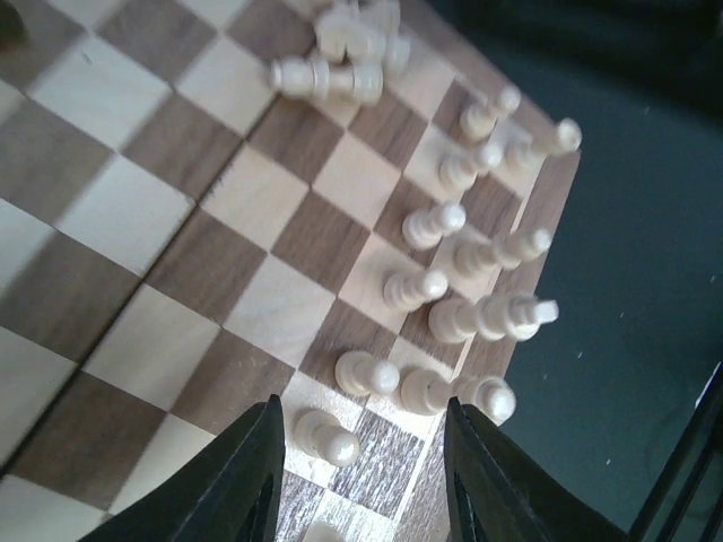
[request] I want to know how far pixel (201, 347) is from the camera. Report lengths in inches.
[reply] Roughly 5.6 in from the viewpoint.
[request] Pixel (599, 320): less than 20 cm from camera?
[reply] nope
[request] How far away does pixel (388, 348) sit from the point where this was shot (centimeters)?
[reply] Depth: 17.2 cm.
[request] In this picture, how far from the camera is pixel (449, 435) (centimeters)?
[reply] 9.2 cm, roughly.
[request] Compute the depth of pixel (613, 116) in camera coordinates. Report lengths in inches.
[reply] I'd say 11.7 in.
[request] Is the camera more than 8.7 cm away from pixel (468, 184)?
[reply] yep
